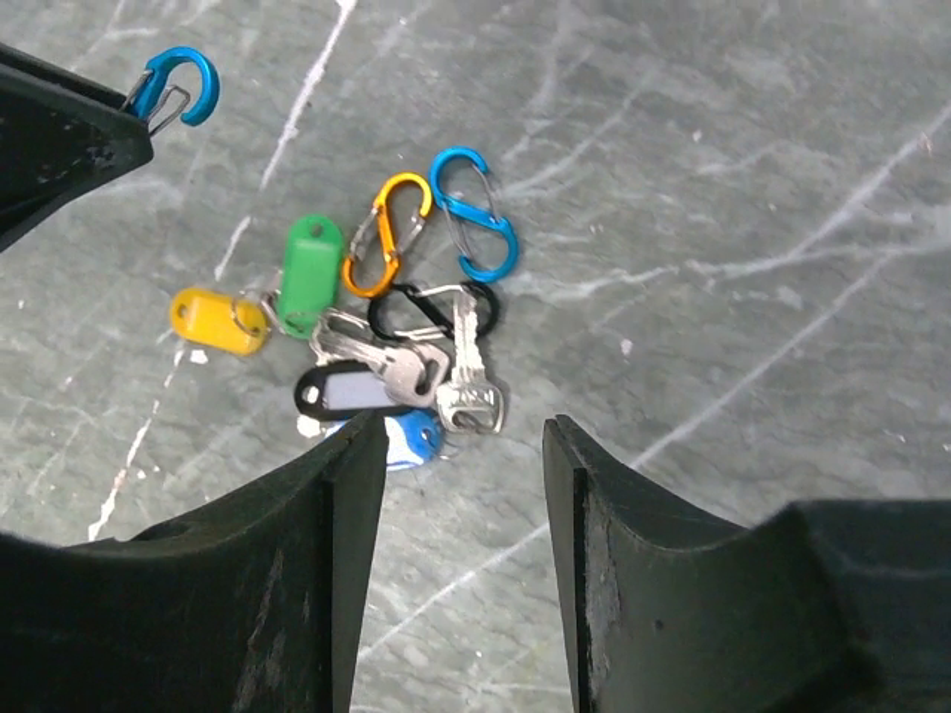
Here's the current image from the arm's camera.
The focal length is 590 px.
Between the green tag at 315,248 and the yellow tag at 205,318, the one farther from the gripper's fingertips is the yellow tag.
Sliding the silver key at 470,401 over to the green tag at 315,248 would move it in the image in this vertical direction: up.
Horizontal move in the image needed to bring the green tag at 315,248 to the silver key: right.
